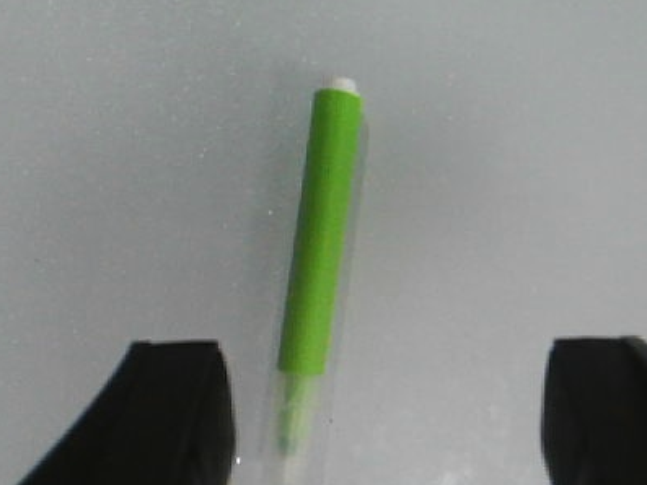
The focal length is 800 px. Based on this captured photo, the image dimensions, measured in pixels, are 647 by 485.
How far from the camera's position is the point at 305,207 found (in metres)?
0.264

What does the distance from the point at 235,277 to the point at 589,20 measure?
0.502 feet

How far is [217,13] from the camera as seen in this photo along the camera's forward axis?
10.95 inches

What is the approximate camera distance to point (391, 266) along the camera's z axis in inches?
10.72

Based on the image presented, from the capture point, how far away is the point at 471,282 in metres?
0.271

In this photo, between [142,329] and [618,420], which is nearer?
[618,420]

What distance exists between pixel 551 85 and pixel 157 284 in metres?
0.151

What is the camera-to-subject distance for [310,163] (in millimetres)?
264

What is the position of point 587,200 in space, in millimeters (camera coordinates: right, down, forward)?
(91, -14, 272)

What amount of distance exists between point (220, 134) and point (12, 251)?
78 millimetres

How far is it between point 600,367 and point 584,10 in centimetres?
20.8

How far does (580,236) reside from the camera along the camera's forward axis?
27.1 centimetres

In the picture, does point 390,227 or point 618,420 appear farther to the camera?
point 390,227

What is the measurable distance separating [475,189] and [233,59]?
9.5 centimetres

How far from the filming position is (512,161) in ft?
0.897

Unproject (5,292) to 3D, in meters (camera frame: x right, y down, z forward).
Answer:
(-0.104, 0.016, 0.273)

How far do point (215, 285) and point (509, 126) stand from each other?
114 mm

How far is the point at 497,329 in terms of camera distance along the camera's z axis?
27.0 centimetres

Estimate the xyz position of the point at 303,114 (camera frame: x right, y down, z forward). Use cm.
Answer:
(-0.7, -4.4, 27.6)

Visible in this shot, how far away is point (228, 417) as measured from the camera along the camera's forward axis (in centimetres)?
11.3
